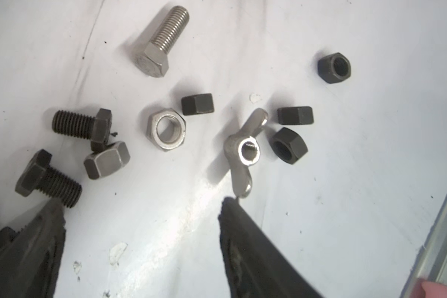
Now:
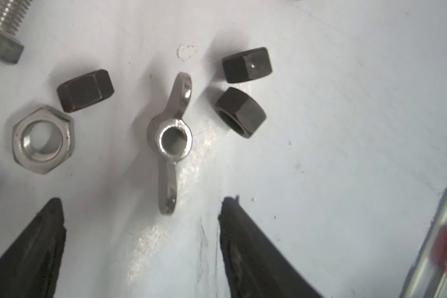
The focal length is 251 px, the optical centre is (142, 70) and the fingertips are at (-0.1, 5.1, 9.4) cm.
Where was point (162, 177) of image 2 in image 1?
[236, 177]
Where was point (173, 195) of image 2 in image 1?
[248, 191]
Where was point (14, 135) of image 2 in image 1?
[152, 122]
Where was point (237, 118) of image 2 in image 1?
[290, 146]
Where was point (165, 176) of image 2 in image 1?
[239, 177]
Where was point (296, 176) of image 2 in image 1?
[317, 205]
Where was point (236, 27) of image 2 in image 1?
[287, 91]
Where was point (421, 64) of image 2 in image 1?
[405, 149]
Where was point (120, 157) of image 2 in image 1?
[205, 157]
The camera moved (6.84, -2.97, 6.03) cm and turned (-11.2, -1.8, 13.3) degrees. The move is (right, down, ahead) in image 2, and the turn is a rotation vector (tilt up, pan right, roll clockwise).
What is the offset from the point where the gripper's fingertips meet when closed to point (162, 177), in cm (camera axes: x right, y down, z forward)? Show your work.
Same point in image 1: (236, 177)
Lens distortion: small
Corrected for the turn = (236, 177) rotated by (11.2, 1.8, -13.3) degrees = (256, 100)
Parallax in x = 256 − 162 = 94 px
Pixels from centre = 256 − 142 = 114 px
Depth = (focal length × move right − pixels from centre × move ahead) / parallax = (251 × 6.84 − 114 × 6.03) / 94 = (1716.84 − 687.42) / 94 = 1029.42 / 94 = 11.0 cm
Right of the camera ≈ 0.9 cm
Down from the camera ≈ 4.4 cm
Offset = (right, down, depth) − fingertips = (0.9, 4.4, 11.0) − (-0.1, 5.1, 9.4) = (1.0, -0.7, 1.6) cm
Between the fingers? no
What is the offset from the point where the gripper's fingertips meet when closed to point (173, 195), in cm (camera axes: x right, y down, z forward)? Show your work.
Same point in image 1: (248, 191)
Lens distortion: small
Corrected for the turn = (248, 191) rotated by (11.2, 1.8, -13.3) degrees = (269, 110)
Parallax in x = 269 − 173 = 96 px
Pixels from centre = 269 − 142 = 127 px
Depth = (focal length × move right − pixels from centre × move ahead) / parallax = (251 × 6.84 − 127 × 6.03) / 96 = (1716.84 − 765.81) / 96 = 951.03 / 96 = 9.9 cm
Right of the camera ≈ 1.2 cm
Down from the camera ≈ 4.6 cm
Offset = (right, down, depth) − fingertips = (1.2, 4.6, 9.9) − (-0.1, 5.1, 9.4) = (1.3, -0.5, 0.5) cm
Between the fingers? maybe
